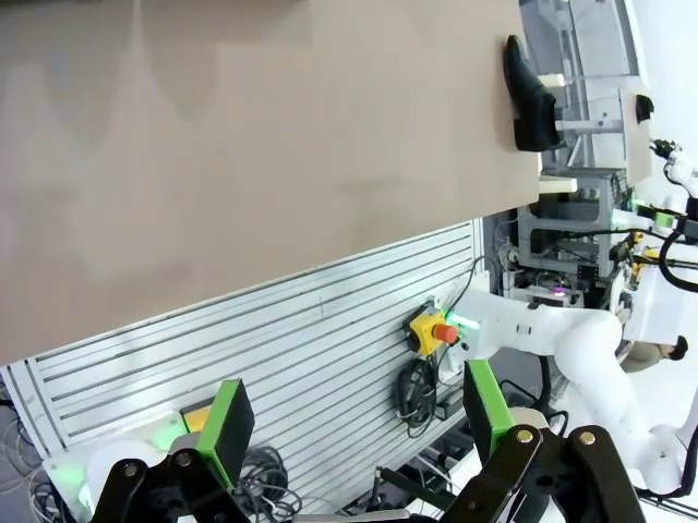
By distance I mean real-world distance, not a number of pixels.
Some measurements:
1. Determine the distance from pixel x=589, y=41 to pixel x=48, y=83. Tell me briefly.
Around 4.082 m.
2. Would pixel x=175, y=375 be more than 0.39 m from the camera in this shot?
yep
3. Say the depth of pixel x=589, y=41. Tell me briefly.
The depth is 2.806 m.
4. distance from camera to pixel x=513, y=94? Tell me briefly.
0.769 m.
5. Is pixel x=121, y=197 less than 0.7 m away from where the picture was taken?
yep
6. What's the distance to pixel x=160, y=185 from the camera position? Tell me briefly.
Somewhere near 0.363 m.
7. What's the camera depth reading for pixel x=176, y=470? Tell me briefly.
The camera is 0.103 m from pixel x=176, y=470.
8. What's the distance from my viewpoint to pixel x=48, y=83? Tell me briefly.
It's roughly 0.266 m from the lens.
